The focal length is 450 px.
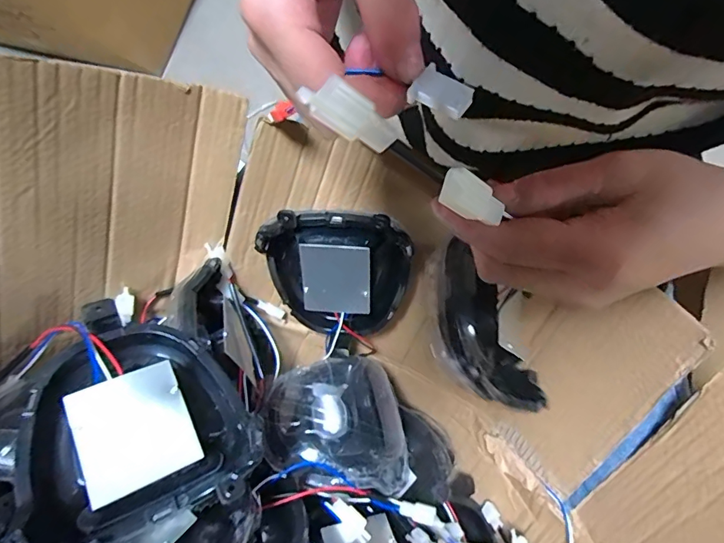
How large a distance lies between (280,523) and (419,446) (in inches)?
6.70

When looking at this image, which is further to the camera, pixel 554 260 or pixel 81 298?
pixel 81 298

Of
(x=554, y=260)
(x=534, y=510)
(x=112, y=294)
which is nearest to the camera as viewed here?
(x=554, y=260)

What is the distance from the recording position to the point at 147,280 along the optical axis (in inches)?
16.17

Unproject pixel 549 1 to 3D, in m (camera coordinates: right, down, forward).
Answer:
(0.076, -0.109, 0.182)

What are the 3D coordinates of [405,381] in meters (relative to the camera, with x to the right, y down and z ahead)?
(0.049, 0.125, 0.516)

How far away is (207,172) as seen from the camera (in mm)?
394

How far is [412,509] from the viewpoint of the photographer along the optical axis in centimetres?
39.4

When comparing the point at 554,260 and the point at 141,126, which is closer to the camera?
the point at 554,260

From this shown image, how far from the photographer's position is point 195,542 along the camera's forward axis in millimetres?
290

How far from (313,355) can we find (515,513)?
267 mm

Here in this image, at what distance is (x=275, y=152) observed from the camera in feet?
1.250

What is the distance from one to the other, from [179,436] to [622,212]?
27.3cm

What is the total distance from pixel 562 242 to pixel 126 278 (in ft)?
1.181

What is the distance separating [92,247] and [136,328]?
0.277 ft

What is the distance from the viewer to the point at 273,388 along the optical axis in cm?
42.8

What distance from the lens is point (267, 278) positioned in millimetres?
464

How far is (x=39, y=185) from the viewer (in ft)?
1.003

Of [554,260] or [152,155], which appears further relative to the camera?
[152,155]

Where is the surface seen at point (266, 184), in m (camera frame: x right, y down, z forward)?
(-0.084, -0.077, 0.398)

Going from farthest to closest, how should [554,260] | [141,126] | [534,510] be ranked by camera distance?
[534,510] → [141,126] → [554,260]

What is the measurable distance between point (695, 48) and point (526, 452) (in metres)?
0.385

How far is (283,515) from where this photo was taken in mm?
347
